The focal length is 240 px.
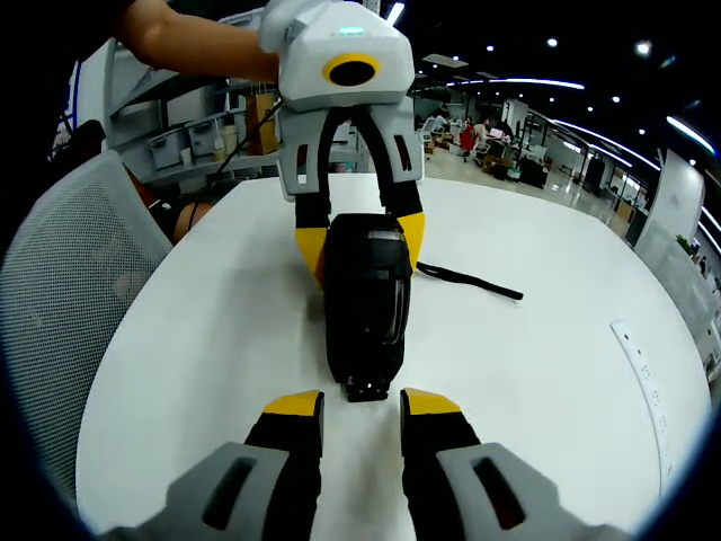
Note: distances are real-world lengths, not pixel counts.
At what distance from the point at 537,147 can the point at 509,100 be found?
1.45 metres

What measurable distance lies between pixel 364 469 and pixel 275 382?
77 mm

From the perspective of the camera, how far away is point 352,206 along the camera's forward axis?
0.34m

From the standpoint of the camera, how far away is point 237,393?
0.12m

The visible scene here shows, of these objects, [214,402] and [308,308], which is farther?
[308,308]

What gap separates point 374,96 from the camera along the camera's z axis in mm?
113

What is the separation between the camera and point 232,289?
7.81 inches

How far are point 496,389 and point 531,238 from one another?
0.29 meters

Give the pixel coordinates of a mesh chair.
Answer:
(61, 317)

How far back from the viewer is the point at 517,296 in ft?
0.65

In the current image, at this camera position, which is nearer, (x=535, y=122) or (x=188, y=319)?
(x=188, y=319)

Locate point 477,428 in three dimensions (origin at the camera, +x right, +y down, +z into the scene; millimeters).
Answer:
(69, 94, 115)

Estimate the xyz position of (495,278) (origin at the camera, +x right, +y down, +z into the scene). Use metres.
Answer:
(0.137, 0.001, 0.229)

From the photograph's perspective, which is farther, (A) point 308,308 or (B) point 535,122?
(B) point 535,122

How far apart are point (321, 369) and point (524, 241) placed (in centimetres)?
33.3

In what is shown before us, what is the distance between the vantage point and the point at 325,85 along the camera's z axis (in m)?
0.10

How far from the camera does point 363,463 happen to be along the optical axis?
0.10 m

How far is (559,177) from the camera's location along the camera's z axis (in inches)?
142.18
